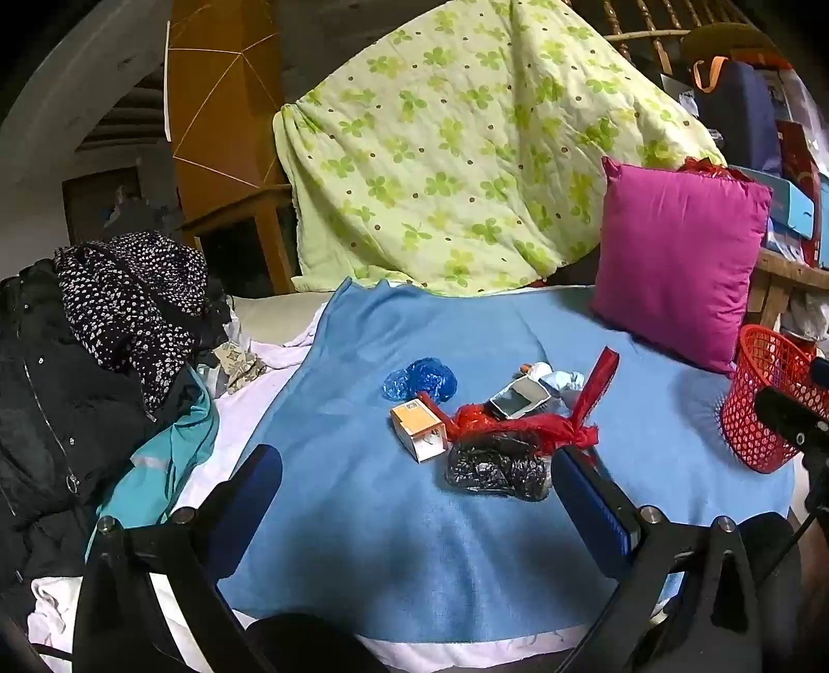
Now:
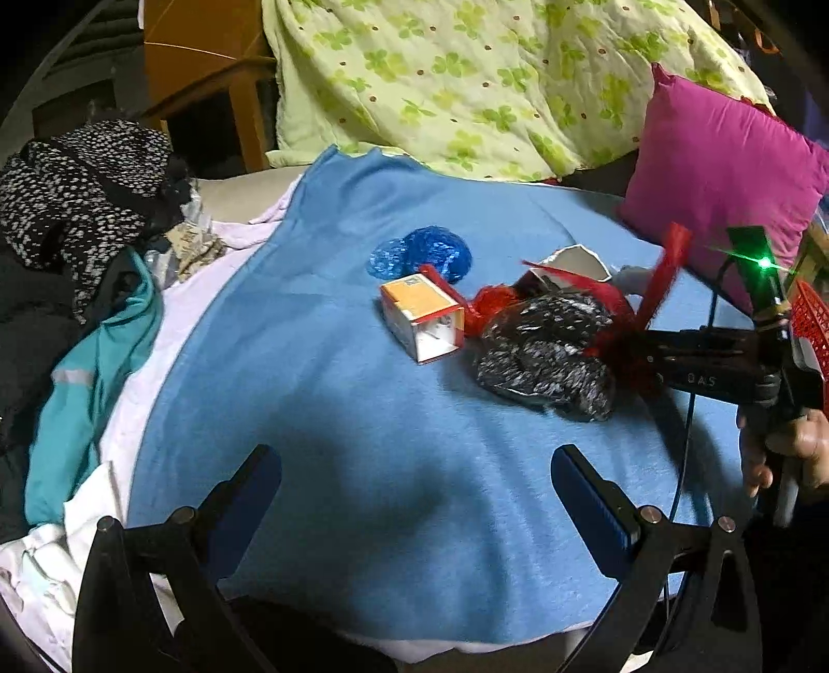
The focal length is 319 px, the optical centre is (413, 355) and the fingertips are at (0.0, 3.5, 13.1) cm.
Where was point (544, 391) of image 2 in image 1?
[494, 484]
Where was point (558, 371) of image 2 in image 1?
[505, 467]
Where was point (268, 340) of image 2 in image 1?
[311, 448]
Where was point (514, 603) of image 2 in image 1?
[482, 614]
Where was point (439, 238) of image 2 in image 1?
[430, 371]
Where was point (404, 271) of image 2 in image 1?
[408, 395]
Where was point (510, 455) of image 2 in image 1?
[479, 520]
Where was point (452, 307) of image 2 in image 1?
[438, 424]
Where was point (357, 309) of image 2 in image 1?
[375, 425]
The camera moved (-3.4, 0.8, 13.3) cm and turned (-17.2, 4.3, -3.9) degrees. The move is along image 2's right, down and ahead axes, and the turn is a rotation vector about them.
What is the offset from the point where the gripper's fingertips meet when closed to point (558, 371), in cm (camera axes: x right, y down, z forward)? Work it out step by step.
In image 1: (505, 467)
Lens distortion: small
With the camera's turn undone = (505, 467) rotated by (17.2, -4.3, 3.9) degrees = (471, 371)
Parallax in x = 471 - 558 = -87 px
Pixels from centre = 471 - 413 = 58 px
Depth = (focal length * move right - pixels from centre * move ahead) / parallax = (319 * (-3.4) - 58 * 13.3) / (-87) = (-1084.6 - 771.4) / (-87) = -1856 / (-87) = 21.3 cm
Right of the camera ~ 10.4 cm
Down from the camera ~ 1.1 cm
Offset = (right, down, depth) - fingertips = (10.4, 1.1, 21.3) - (0.0, 3.5, 13.1) = (10.4, -2.4, 8.2) cm
If I closed now, would that point be between the fingertips? no
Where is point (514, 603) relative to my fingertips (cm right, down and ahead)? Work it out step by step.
In image 1: (482, 614)
Lens distortion: too large to triangulate
Estimated depth ~ 14.9 cm
Right of the camera ~ 6.4 cm
Down from the camera ~ 15.7 cm
Offset = (right, down, depth) - fingertips = (6.4, 15.7, 14.9) - (0.0, 3.5, 13.1) = (6.4, 12.2, 1.8) cm
If I closed now, would that point be between the fingertips? no
